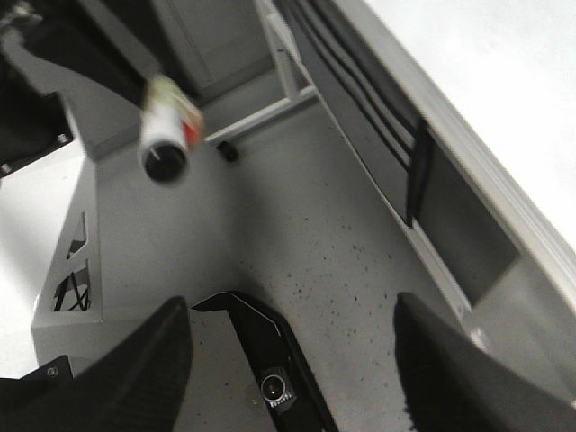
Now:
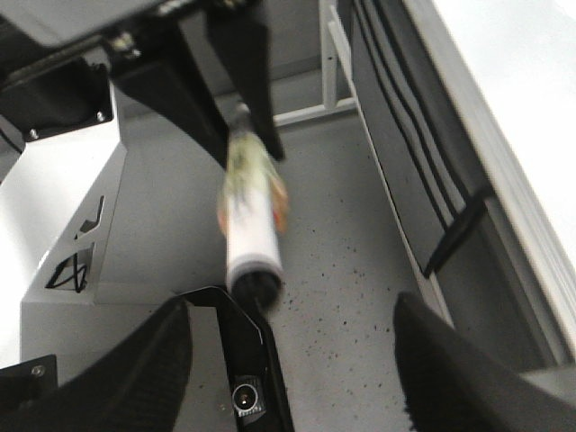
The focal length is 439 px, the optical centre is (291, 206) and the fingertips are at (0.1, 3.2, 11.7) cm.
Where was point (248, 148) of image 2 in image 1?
[160, 84]
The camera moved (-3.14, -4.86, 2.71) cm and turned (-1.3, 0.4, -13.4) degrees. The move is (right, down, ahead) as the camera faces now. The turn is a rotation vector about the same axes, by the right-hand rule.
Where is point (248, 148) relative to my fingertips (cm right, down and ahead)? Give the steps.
In image 1: (160, 84)
Lens distortion: small
Without the rotation = (160, 84) rotated by (1.3, -0.4, 13.4) degrees = (189, 45)
Shift in y = 45 - 148 = -103 px
Pixels from centre = 45 - 206 = -161 px
Depth = (focal length * move down - pixels from centre * move ahead) / shift = (439 * (-4.86) - (-161) * 2.71) / (-103) = (-2133.54 - (-436.31)) / (-103) = -1697.23 / (-103) = 16.5 cm
Right of the camera = (x - centre x) * depth / focal length = (248 - 291) * 16.5 / 439 = -1.6 cm
Down from the camera = (y - centre y) * depth / focal length = (148 - 206) * 16.5 / 439 = -2.2 cm
From the fingertips = (right, down, depth) - fingertips = (-1.6, -2.2, 16.5) - (0.1, 3.2, 11.7) = (-1.7, -5.4, 4.8) cm
If I closed now, would that point be between the fingertips? no
